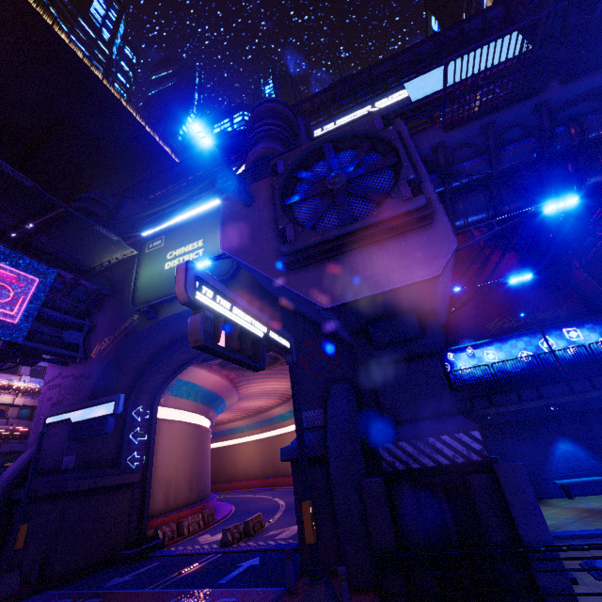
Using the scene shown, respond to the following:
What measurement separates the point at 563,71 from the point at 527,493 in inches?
454

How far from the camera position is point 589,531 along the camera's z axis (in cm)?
996

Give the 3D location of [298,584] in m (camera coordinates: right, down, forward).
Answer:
(-0.07, 8.91, 9.46)

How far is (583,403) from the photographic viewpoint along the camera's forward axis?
15.9 meters

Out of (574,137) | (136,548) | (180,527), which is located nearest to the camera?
(574,137)

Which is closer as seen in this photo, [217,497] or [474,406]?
[474,406]

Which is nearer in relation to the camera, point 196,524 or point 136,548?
point 136,548

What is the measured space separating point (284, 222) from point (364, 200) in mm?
2455

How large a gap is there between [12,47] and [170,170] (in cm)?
3701

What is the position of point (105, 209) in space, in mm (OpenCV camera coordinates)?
(-15917, -7479, 24547)

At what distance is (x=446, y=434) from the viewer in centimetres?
861

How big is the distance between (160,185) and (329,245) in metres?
51.6

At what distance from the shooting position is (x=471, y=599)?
21.2ft

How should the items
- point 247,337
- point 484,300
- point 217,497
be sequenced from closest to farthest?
1. point 247,337
2. point 484,300
3. point 217,497

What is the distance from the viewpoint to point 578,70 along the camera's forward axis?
8.79 meters

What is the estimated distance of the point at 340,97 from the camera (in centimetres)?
4078

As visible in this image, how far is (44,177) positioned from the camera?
62.0 meters

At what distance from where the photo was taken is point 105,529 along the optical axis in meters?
16.3

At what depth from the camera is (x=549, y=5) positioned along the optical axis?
40.8 feet

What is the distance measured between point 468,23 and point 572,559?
5013 centimetres

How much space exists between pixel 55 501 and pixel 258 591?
1227 cm

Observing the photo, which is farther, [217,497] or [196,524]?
[217,497]

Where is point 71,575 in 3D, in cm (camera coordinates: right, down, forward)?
(-1086, 1300, 1427)
